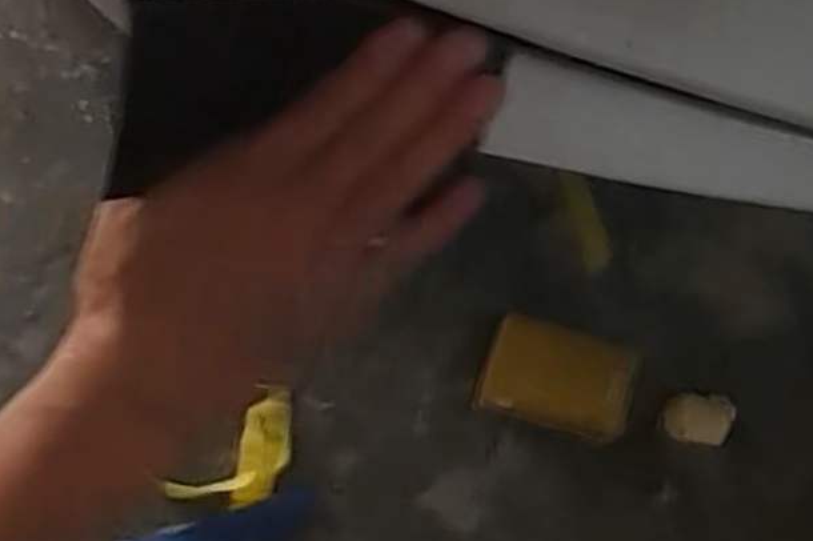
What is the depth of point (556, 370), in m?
0.53
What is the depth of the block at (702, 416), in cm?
54.0
